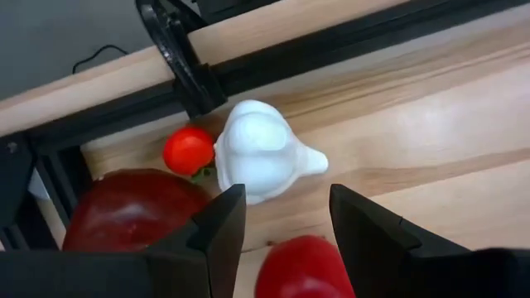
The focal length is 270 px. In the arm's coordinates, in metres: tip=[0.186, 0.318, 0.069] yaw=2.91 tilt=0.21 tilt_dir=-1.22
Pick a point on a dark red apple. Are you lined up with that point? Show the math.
Dark red apple: pixel (132, 210)
Where the gripper would land: (293, 174)
Offset right in the image ≈ -0.083 m
Offset up in the image ≈ -0.015 m
Image right, in the arm's axes = (cos(yaw), sin(yaw)) = (cos(2.91), sin(2.91)) = (-0.973, 0.230)
Image up, in the arm's axes = (-sin(yaw), cos(yaw)) = (-0.230, -0.973)
Move = offset right × image right + offset up × image up = -0.083 × (-0.973, 0.230) + (-0.015) × (-0.230, -0.973) = (0.084, -0.004) m
Target = tip + move = (0.186, 0.318) + (0.084, -0.004) = (0.270, 0.314) m
Distance to move = √(0.084² + (-0.004)²) = 0.084 m
Lined up (within 0.02 m)? 0.084 ≥ 0.02, so no
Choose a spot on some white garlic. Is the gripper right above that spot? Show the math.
White garlic: pixel (261, 149)
Where the gripper would land: (293, 174)
Offset right in the image ≈ -0.015 m
Offset up in the image ≈ 0.017 m
Image right, in the arm's axes = (cos(yaw), sin(yaw)) = (cos(2.91), sin(2.91)) = (-0.973, 0.230)
Image up, in the arm's axes = (-sin(yaw), cos(yaw)) = (-0.230, -0.973)
Move = offset right × image right + offset up × image up = -0.015 × (-0.973, 0.230) + 0.017 × (-0.230, -0.973) = (0.011, -0.020) m
Target = tip + move = (0.186, 0.318) + (0.011, -0.020) = (0.197, 0.298) m
Distance to move = √(0.011² + (-0.020)²) = 0.023 m
Lined up (within 0.02 m)? 0.023 ≥ 0.02, so no
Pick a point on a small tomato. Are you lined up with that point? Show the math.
Small tomato: pixel (190, 149)
Where the gripper would land: (293, 174)
Offset right in the image ≈ -0.064 m
Offset up in the image ≈ 0.012 m
Image right, in the arm's axes = (cos(yaw), sin(yaw)) = (cos(2.91), sin(2.91)) = (-0.973, 0.230)
Image up, in the arm's axes = (-sin(yaw), cos(yaw)) = (-0.230, -0.973)
Move = offset right × image right + offset up × image up = -0.064 × (-0.973, 0.230) + 0.012 × (-0.230, -0.973) = (0.060, -0.026) m
Target = tip + move = (0.186, 0.318) + (0.060, -0.026) = (0.246, 0.292) m
Distance to move = √(0.060² + (-0.026)²) = 0.065 m
Lined up (within 0.02 m)? 0.065 ≥ 0.02, so no
